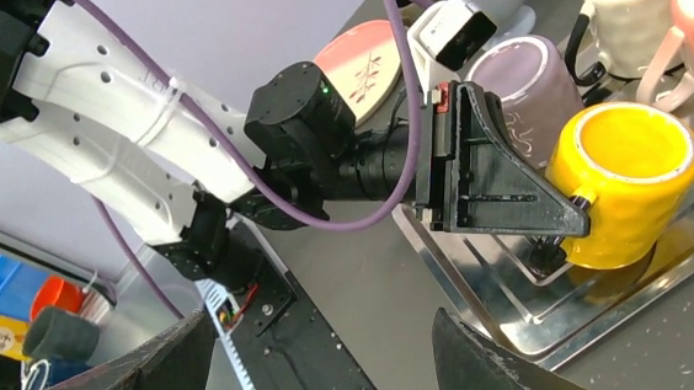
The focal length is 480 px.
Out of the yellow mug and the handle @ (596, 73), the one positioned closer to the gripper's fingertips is the yellow mug.
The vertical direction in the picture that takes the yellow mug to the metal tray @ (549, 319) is down.
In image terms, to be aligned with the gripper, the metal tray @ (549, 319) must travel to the left.
